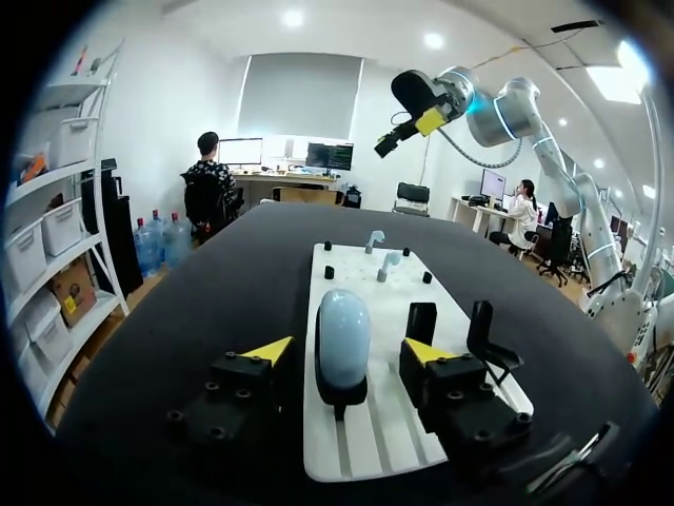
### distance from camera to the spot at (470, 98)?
I'd say 30.6 centimeters.

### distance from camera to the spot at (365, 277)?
I'd say 25.8 centimeters.

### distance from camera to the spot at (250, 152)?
I'd say 225.6 centimeters.

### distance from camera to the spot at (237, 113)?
I'd say 214.3 centimeters.

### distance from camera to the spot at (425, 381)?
I'd say 7.4 centimeters.

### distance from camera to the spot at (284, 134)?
I'd say 233.4 centimeters.

